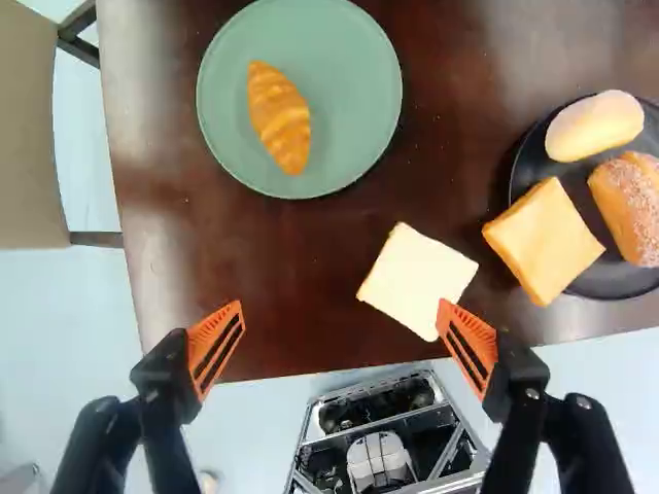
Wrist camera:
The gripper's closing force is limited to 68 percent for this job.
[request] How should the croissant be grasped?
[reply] Gently, across its narrow middle.
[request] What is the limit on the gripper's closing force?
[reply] 68 percent.
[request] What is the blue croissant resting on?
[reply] The croissant is golden-orange rather than blue, and it rests on a green plate.
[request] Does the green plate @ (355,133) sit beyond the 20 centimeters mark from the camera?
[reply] yes
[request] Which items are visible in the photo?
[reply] Table, two plates, croissant, bread slices, buns, gripper fingers.
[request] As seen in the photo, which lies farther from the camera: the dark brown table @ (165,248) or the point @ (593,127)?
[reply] the dark brown table
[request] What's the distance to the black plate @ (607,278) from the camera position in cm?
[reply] It's 29.7 centimeters away.
